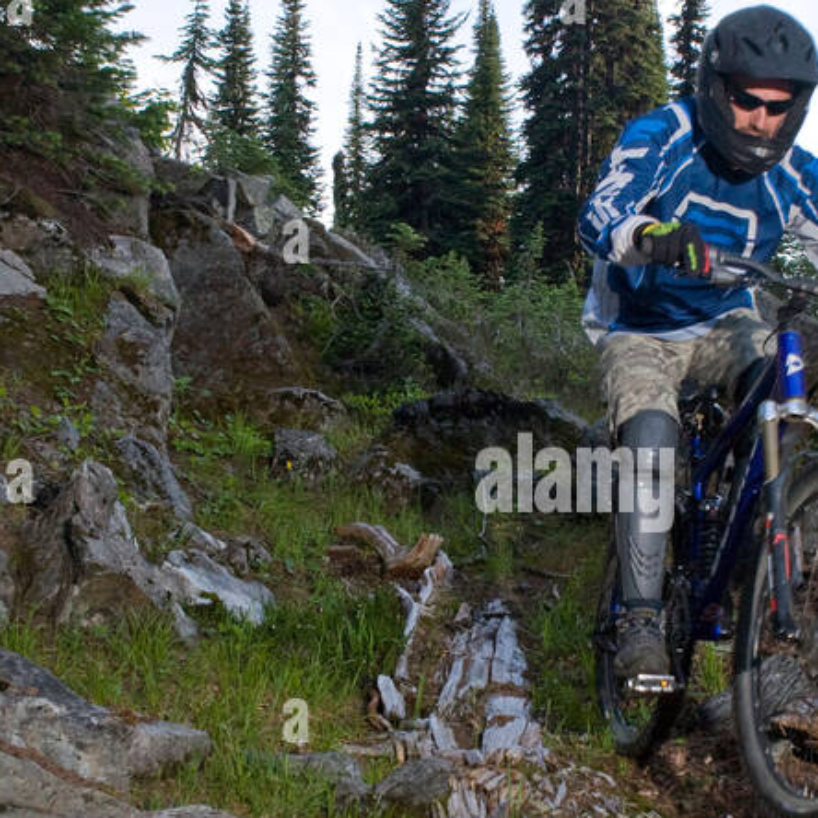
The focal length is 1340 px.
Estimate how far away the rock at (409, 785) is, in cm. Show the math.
Endpoints: (384, 807), (452, 762)
Real size ≈ 33.8 cm
Apparent size = √((452 - 384)² + (807 - 762)²) = 82 px
Depth = focal length · real size / apparent size = 1340 · 33.8 / 82 = 552.3 cm
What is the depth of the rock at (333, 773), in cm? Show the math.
Endpoints: (290, 751), (362, 803)
Real size ≈ 37.6 cm
Apparent size = √((362 - 290)² + (803 - 751)²) = 89 px
Depth = focal length · real size / apparent size = 1340 · 37.6 / 89 = 566.1 cm
